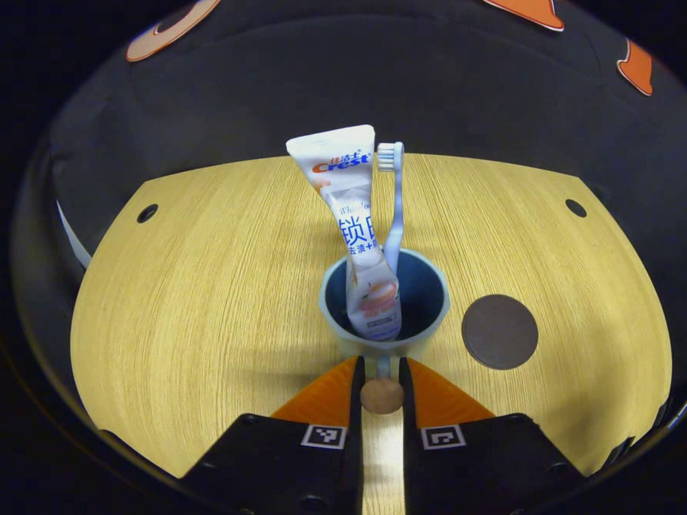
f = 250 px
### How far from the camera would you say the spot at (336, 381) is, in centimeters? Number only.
11.3

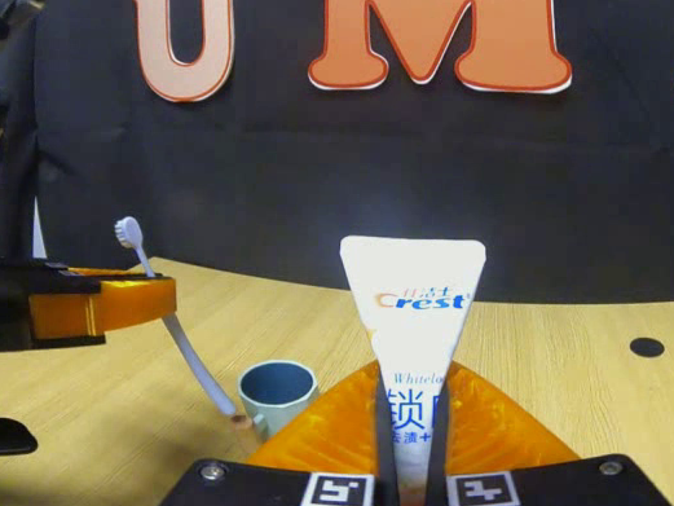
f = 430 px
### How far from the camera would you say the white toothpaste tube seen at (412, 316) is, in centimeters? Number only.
14.4

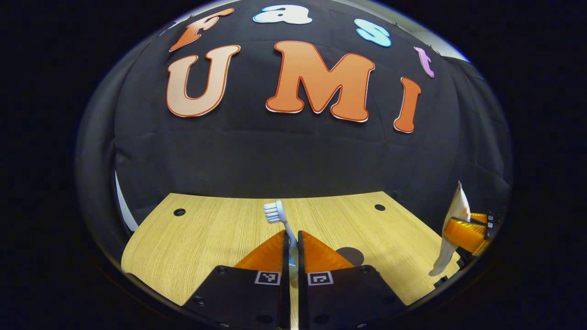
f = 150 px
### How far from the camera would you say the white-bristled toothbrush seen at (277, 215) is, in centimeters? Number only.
12.4

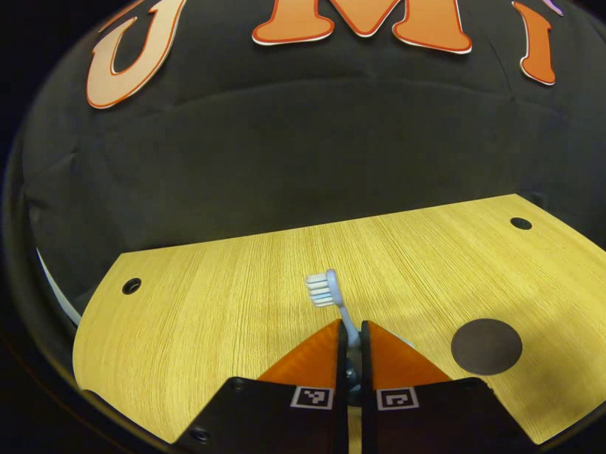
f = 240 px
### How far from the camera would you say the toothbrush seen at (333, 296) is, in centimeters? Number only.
13.0

